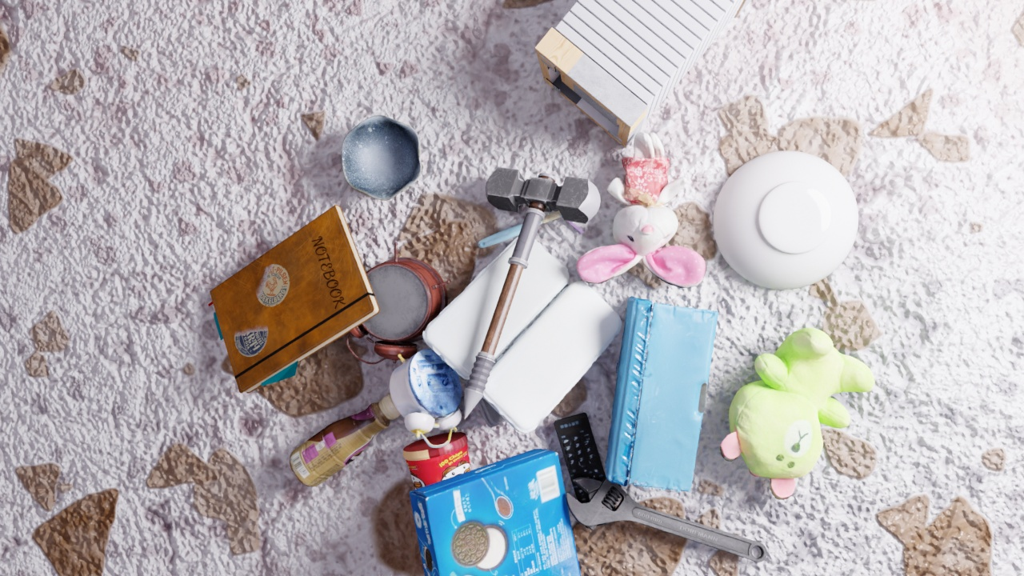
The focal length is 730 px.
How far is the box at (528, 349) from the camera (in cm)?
93.2
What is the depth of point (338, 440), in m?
0.964
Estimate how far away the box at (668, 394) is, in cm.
92.7
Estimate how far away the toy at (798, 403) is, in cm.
90.9
